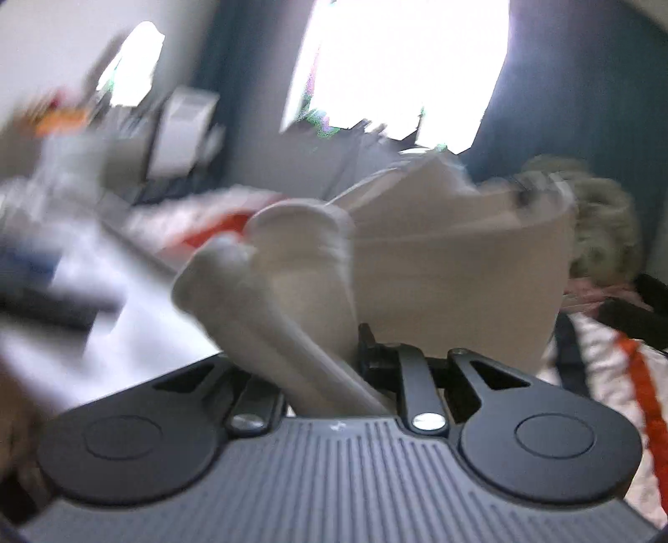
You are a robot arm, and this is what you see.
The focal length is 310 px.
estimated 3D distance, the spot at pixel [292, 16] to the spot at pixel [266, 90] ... 0.56 meters
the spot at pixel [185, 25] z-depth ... 1.42 meters
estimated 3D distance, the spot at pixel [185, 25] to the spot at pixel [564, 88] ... 2.36 meters
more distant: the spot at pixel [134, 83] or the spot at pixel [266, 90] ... the spot at pixel [266, 90]
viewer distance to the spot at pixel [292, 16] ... 1.56 meters
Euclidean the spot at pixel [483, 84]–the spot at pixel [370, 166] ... 0.87 meters
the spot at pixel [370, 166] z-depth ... 1.64 meters
